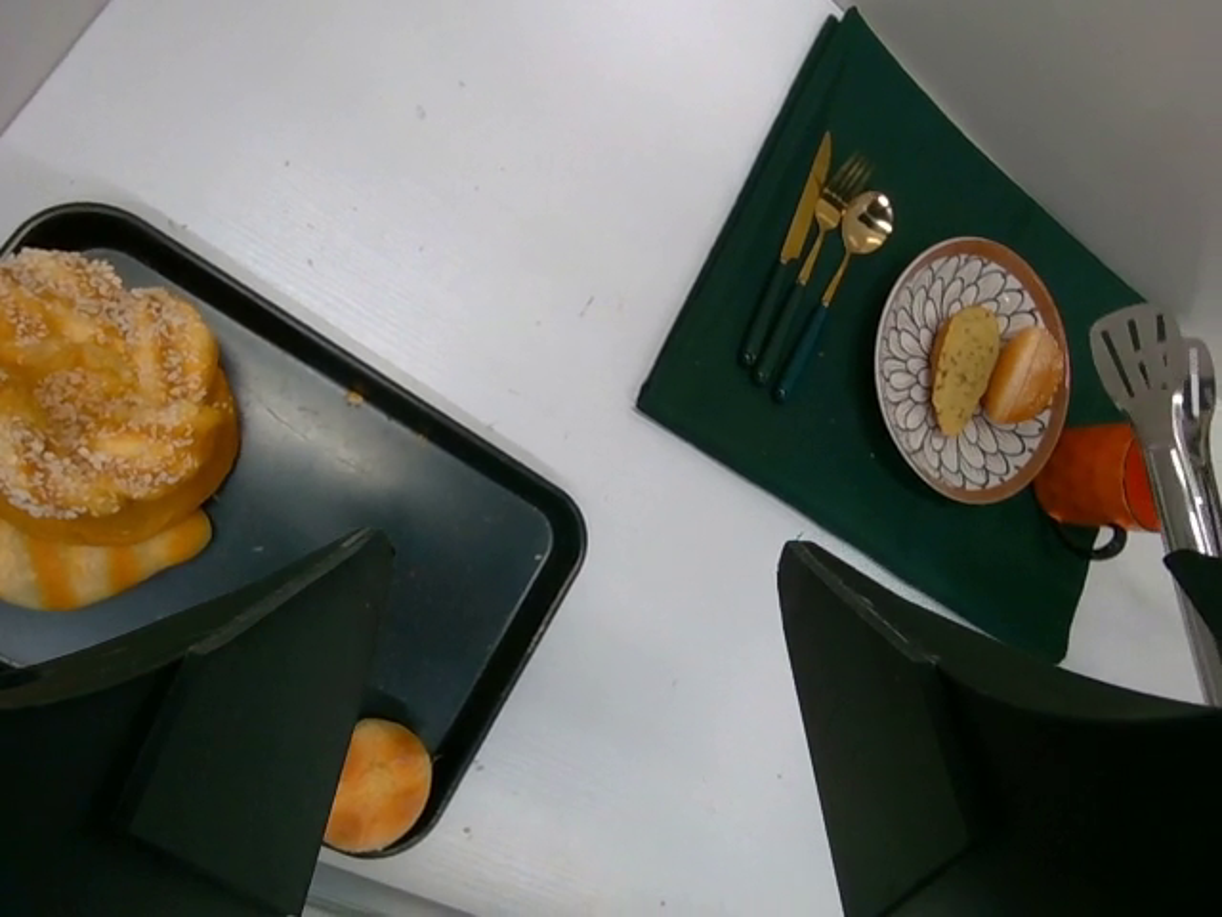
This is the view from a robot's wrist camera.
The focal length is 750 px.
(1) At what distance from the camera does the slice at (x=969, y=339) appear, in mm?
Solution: about 576mm
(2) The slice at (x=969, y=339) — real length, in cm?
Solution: about 8.9cm
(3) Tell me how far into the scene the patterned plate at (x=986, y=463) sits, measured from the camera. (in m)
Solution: about 0.606m
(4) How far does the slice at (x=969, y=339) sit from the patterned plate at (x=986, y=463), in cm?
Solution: about 10.4cm
